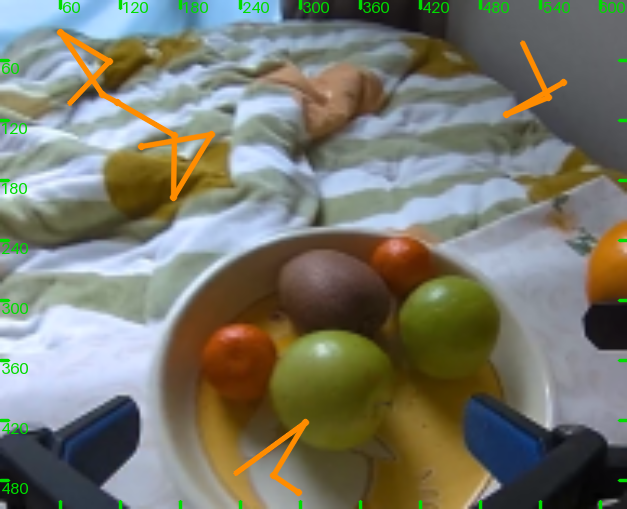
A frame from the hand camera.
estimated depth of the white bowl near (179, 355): 23cm
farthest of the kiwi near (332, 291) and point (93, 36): point (93, 36)
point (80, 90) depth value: 84cm
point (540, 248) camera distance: 35cm
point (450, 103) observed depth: 85cm
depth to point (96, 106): 83cm
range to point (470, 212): 59cm
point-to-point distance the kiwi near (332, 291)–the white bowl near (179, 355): 8cm
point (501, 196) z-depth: 60cm
